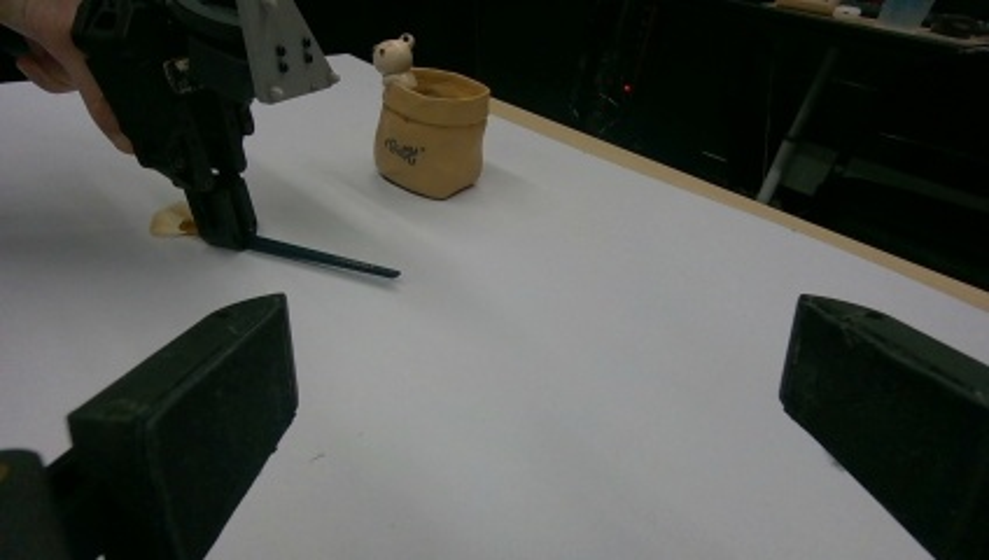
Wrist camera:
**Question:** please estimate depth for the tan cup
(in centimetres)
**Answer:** 34.6 centimetres

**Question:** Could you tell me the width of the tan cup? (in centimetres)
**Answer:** 7.6 centimetres

